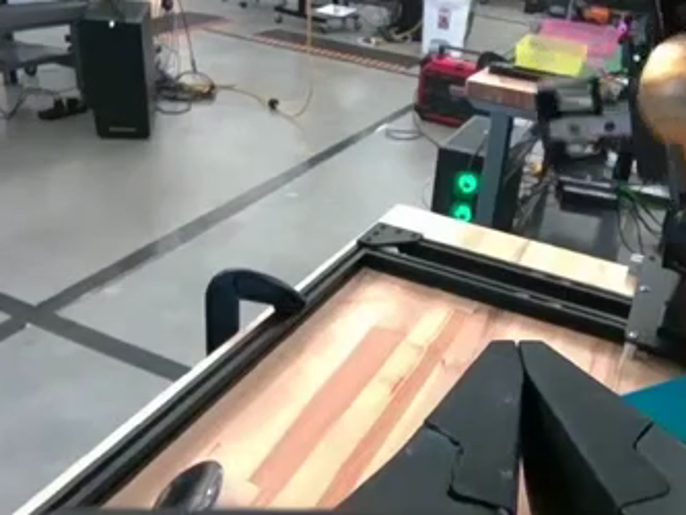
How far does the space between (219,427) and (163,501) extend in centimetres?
9.0

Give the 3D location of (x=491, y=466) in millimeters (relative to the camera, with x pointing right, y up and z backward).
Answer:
(15, -20, -64)

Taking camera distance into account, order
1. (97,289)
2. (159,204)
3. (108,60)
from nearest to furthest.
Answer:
(97,289) → (159,204) → (108,60)

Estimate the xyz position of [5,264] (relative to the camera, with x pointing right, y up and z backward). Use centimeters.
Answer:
(-112.6, -2.4, -248.2)

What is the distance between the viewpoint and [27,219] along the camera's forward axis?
278.9 cm

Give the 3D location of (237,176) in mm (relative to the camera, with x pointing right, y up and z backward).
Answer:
(-480, 385, -3291)

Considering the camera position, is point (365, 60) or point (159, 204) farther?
point (365, 60)

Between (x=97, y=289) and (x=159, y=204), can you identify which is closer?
(x=97, y=289)

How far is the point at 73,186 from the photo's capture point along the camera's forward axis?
3.088 meters

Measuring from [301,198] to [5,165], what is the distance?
1.307 meters

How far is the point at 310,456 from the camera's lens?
0.527 metres

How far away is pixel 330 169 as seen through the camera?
3.440m

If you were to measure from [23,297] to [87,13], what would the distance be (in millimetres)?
1797

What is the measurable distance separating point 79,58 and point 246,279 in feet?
10.663

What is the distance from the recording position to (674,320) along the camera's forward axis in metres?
0.631

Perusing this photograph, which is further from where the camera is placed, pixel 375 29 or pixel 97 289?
pixel 375 29

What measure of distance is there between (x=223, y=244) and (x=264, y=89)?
211.1 cm

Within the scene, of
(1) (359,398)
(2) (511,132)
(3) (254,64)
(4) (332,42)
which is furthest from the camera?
(4) (332,42)

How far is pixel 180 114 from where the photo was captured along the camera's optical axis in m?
4.010

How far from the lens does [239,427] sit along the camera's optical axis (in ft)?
1.816

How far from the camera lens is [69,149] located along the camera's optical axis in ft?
11.351

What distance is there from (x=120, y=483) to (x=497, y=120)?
1.544 metres

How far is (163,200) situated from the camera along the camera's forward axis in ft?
9.910
